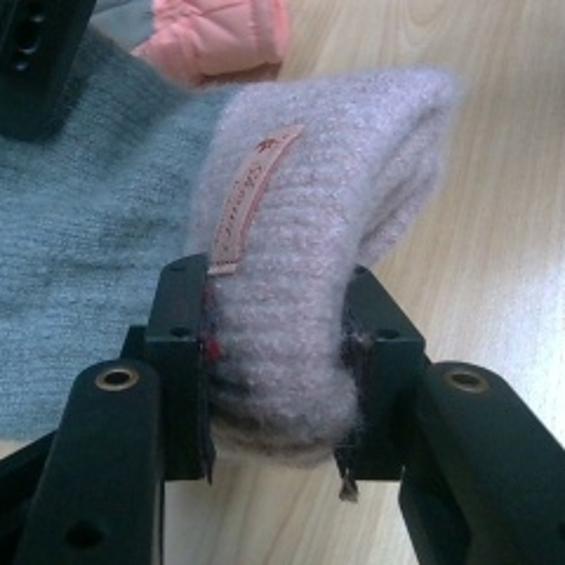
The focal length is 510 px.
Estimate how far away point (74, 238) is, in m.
0.129
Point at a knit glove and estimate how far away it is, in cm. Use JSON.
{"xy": [3, 238], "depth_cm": 12.3}
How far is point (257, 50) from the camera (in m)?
0.252
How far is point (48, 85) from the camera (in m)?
0.098
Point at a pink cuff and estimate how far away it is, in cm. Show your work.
Position in the image: (220, 36)
Endpoints: (144, 42), (288, 42)
Size in the image = 288 - 144 = 144 px
True size ~ 7.3 cm
Depth = focal length * true size / size in the image = 510 * 7.3 / 144 = 25.9 cm
